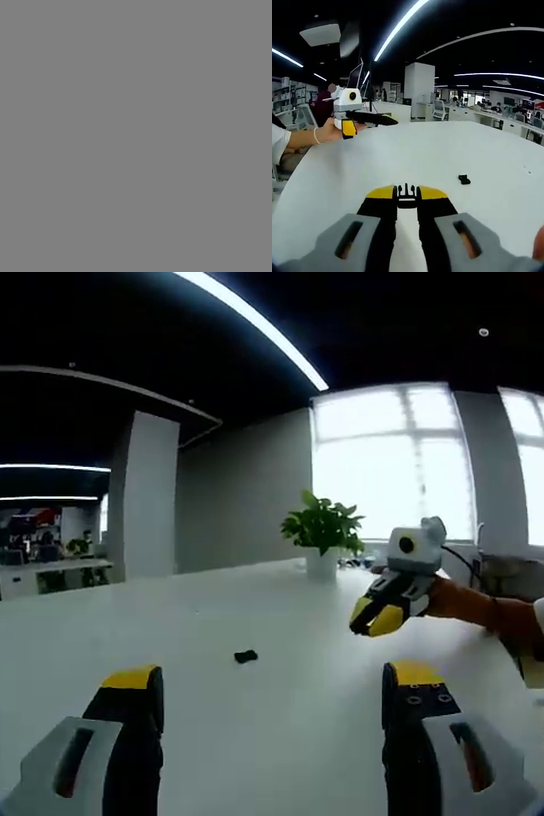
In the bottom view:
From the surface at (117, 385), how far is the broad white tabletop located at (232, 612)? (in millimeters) 2725 millimeters
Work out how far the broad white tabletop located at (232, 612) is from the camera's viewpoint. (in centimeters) 52.4 centimeters
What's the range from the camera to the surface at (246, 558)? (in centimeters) 300.4 centimeters
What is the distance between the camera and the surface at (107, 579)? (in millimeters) 2660 millimeters
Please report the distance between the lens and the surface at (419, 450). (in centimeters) 197.7 centimeters
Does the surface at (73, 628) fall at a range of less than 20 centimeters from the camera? no
